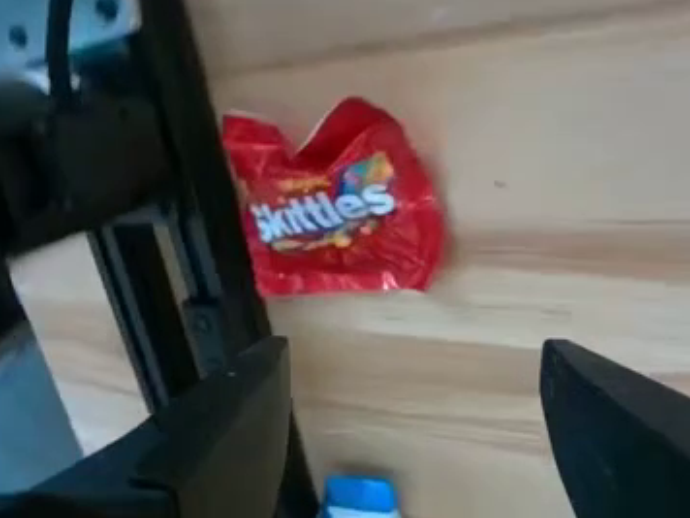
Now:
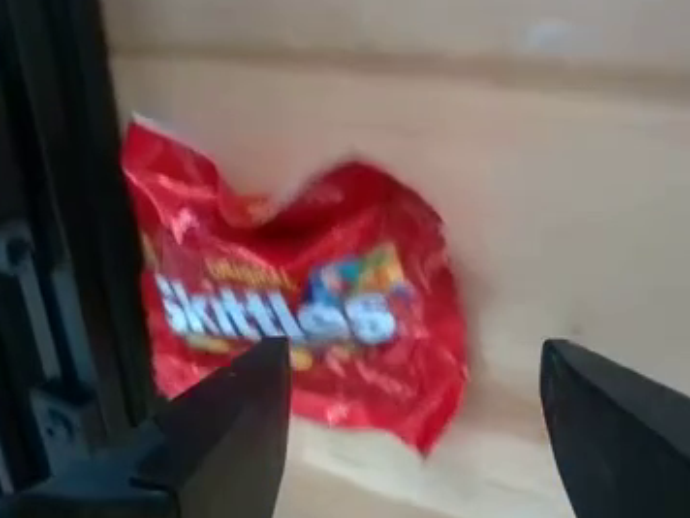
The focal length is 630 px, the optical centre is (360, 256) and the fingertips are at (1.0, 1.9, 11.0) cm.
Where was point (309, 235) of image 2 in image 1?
[333, 153]
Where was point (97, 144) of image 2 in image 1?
[208, 132]
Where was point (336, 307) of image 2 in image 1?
[357, 195]
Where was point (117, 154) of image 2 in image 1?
[218, 137]
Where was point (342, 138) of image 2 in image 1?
[342, 94]
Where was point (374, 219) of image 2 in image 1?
[368, 136]
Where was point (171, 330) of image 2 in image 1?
[262, 244]
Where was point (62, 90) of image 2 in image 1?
[184, 102]
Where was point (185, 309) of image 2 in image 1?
[270, 222]
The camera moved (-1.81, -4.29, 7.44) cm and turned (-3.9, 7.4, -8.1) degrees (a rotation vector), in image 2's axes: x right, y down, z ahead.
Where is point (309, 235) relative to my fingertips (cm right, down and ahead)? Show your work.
Same point in image 1: (333, 153)
Lens distortion: small
Corrected for the turn = (333, 153) rotated by (3.9, -7.4, 8.1) degrees = (268, 98)
Parallax in y = 98 - 235 = -137 px
Pixels from centre = 98 - 256 = -158 px
Depth = (focal length * move down - pixels from centre * move ahead) / parallax = (630 * (-4.29) - (-158) * 7.44) / (-137) = (-2702.7 - (-1175.52)) / (-137) = -1527.18 / (-137) = 11.1 cm
Right of the camera = (x - centre x) * depth / focal length = (309 - 360) * 11.1 / 630 = -0.9 cm
Down from the camera = (y - centre y) * depth / focal length = (235 - 256) * 11.1 / 630 = -0.4 cm
Offset = (right, down, depth) - fingertips = (-0.9, -0.4, 11.1) - (1.0, 1.9, 11.0) = (-1.9, -2.3, 0.1) cm
Between the fingers? no
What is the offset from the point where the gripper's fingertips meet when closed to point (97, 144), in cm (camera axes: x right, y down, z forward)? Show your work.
Same point in image 1: (208, 132)
Lens distortion: small
Corrected for the turn = (208, 132) rotated by (3.9, -7.4, 8.1) degrees = (139, 54)
Parallax in y = 54 - 144 = -90 px
Pixels from centre = 54 - 256 = -202 px
Depth = (focal length * move down - pixels from centre * move ahead) / parallax = (630 * (-4.29) - (-202) * 7.44) / (-90) = (-2702.7 - (-1502.88)) / (-90) = -1199.82 / (-90) = 13.3 cm
Right of the camera = (x - centre x) * depth / focal length = (97 - 360) * 13.3 / 630 = -5.6 cm
Down from the camera = (y - centre y) * depth / focal length = (144 - 256) * 13.3 / 630 = -2.4 cm
Offset = (right, down, depth) - fingertips = (-5.6, -2.4, 13.3) - (1.0, 1.9, 11.0) = (-6.6, -4.3, 2.3) cm
Between the fingers? no
